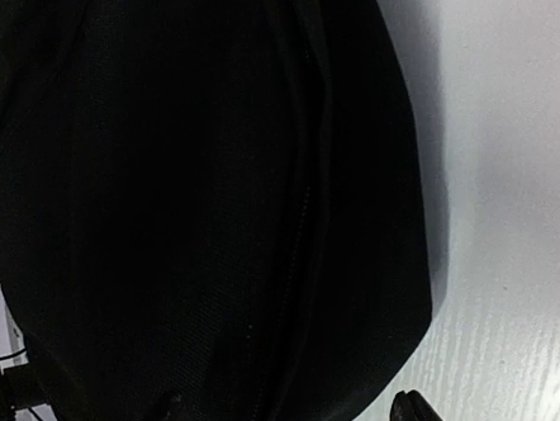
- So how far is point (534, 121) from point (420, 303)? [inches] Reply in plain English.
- Around 3.0 inches, point to point.
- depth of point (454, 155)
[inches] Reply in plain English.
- 6.1 inches from the camera.
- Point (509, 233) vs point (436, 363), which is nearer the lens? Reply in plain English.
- Point (509, 233) is closer.
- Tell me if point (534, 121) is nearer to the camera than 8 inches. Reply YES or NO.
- YES
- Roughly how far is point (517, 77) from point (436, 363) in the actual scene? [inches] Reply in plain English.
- approx 4.6 inches
